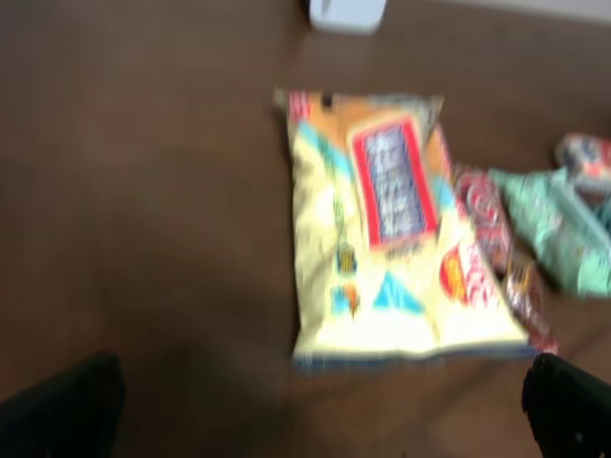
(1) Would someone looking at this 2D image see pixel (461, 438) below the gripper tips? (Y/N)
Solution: Y.
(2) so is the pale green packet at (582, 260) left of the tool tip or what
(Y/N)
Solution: N
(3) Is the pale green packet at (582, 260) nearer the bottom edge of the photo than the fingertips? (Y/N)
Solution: N.
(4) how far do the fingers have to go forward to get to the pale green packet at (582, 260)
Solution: 175 millimetres from the fingertips.
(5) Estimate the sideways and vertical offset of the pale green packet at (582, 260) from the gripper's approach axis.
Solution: The gripper should go 181 millimetres to the right and 71 millimetres down.
